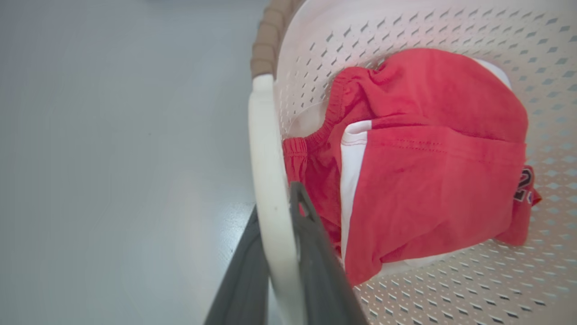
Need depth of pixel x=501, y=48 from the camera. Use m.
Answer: 0.194m.
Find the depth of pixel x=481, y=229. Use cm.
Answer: 17.9cm.
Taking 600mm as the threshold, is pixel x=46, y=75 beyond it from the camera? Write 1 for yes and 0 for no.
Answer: 0
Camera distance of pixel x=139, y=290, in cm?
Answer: 23.2cm.
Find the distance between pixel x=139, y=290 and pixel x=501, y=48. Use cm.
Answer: 43.2cm.
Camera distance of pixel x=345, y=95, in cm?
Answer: 20.5cm.
